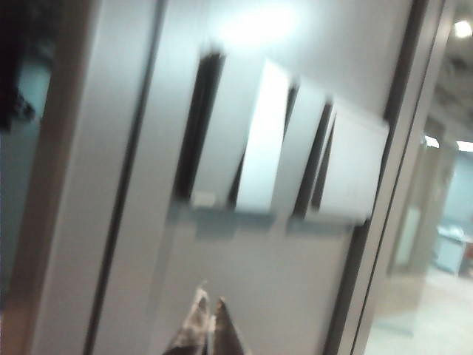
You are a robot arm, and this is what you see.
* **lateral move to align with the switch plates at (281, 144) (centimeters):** right 3.2
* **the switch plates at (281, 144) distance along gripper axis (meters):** 0.127
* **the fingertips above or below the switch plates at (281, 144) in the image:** below
